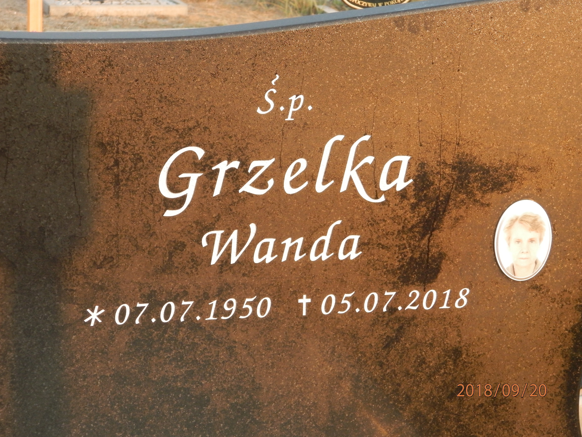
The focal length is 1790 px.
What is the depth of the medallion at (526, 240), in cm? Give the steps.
Endpoints: (523, 200), (523, 280)
True size ≈ 14.4 cm
Size in pixels = 280 - 200 = 80 px
Distance = focal length * true size / size in pixels = 1790 * 14.4 / 80 = 322.2 cm
